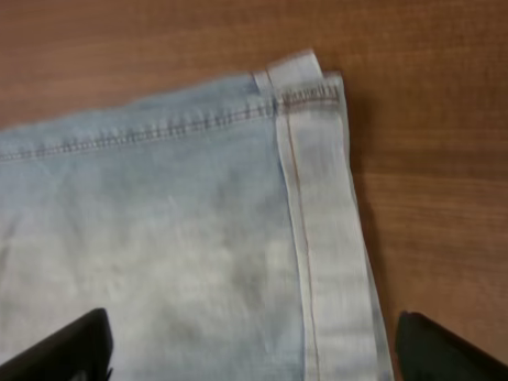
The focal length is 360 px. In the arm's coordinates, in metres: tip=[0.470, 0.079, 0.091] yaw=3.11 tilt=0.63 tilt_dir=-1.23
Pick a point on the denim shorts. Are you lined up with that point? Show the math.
Denim shorts: at (158, 209)
Spot straight below the gripper: (310, 290)
Gap right in the picture ≈ -0.095 m
Gap up in the picture ≈ 0.046 m
Picture right, in the arm's axes = (cos(yaw), sin(yaw)) = (cos(3.11), sin(3.11)) = (-1.000, 0.032)
Picture up, in the arm's axes = (-sin(yaw), cos(yaw)) = (-0.032, -1.000)
Move = gap right × picture right + gap up × picture up = -0.095 × (-1.000, 0.032) + 0.046 × (-0.032, -1.000) = (0.094, -0.049) m
Goal = tip + move = (0.470, 0.079) + (0.094, -0.049) = (0.564, 0.030) m
Distance to move = √(0.094² + (-0.049)²) = 0.106 m
Lined up (within 0.02 m)? 0.106 ≥ 0.02, so no
